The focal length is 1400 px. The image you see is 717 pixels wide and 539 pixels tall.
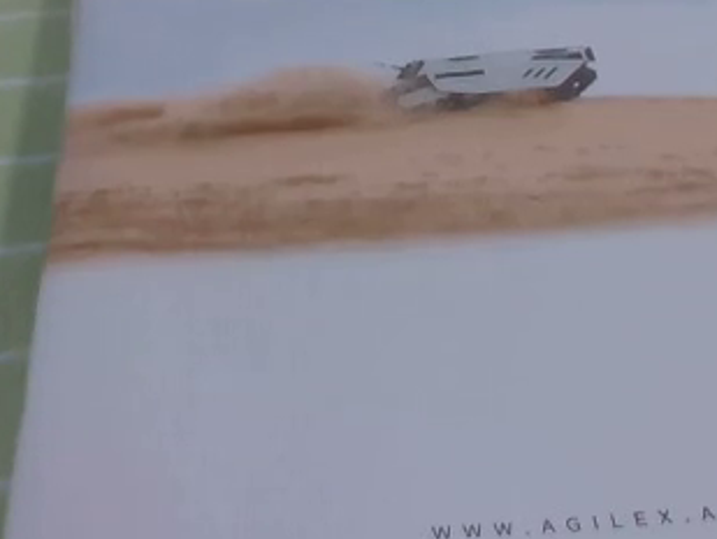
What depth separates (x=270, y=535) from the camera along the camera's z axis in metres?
0.253

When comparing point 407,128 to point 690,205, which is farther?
point 407,128

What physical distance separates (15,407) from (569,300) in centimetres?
12.5

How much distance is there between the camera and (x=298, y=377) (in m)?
0.283

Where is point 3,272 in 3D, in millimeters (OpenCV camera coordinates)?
(-89, 1, 348)

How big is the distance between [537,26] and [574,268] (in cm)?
10.2

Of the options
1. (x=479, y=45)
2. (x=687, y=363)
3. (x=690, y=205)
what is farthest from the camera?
(x=479, y=45)

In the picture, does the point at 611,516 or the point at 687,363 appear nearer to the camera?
the point at 611,516

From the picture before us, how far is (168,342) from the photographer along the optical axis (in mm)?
292

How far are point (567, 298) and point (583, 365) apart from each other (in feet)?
0.066

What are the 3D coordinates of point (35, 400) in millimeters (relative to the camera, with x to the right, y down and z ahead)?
(-65, 26, 279)

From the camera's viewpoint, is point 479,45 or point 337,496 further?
point 479,45

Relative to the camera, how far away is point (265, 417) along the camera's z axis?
275mm

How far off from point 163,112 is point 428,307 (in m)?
0.100

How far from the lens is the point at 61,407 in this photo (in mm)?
277

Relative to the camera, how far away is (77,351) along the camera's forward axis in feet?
0.949

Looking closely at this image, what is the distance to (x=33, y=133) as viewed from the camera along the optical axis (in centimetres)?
39.5

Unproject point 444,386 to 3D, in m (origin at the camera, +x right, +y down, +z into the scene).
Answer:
(0.017, 0.023, 0.281)

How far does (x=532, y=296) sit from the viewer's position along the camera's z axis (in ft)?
0.986

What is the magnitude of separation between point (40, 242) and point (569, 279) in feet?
0.450

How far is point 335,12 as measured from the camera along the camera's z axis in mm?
395

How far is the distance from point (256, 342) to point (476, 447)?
0.053 meters

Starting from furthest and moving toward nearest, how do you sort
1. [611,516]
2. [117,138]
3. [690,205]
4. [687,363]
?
1. [117,138]
2. [690,205]
3. [687,363]
4. [611,516]
